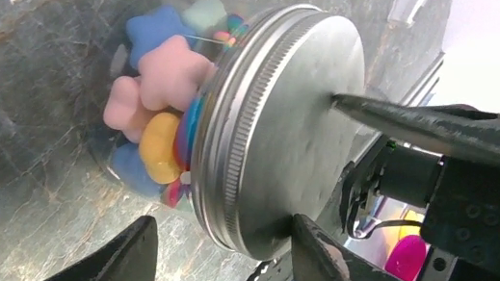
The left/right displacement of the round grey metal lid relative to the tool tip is 2.1 cm to the right.
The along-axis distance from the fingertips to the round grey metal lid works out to 0.5 cm.
